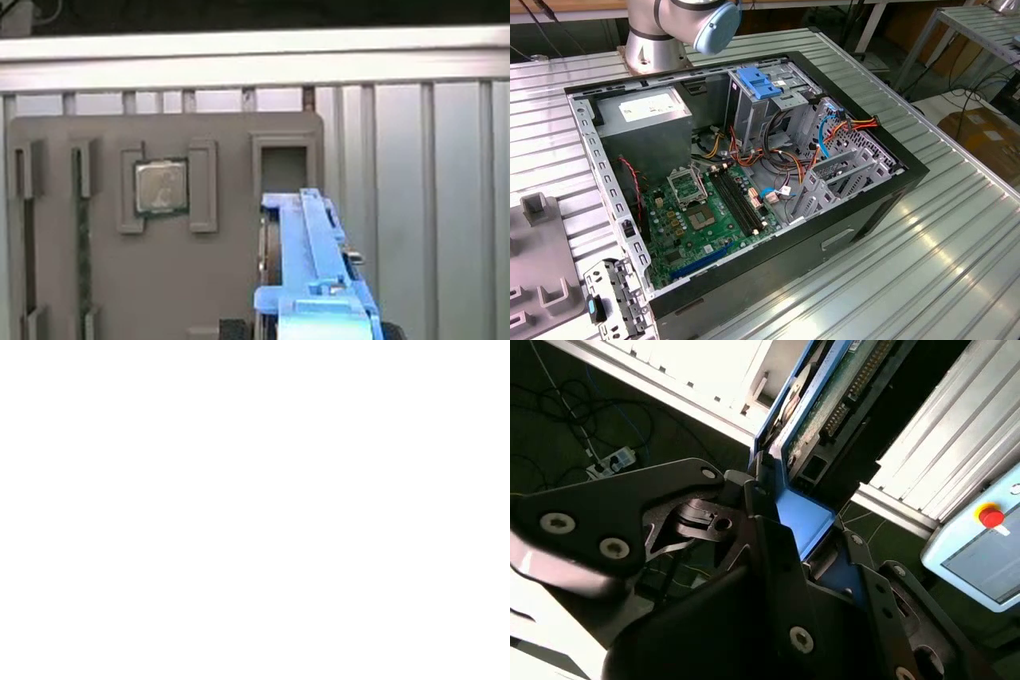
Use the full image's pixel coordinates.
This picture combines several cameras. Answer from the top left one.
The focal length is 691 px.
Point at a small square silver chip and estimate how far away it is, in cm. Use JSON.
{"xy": [162, 183], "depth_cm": 44.1}
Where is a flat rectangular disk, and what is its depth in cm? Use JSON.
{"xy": [310, 253], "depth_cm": 17.8}
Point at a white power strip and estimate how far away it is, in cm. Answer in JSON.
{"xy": [18, 18], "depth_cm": 127.6}
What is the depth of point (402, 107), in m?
0.463
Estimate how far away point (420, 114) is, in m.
0.464
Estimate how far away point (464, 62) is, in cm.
46.3
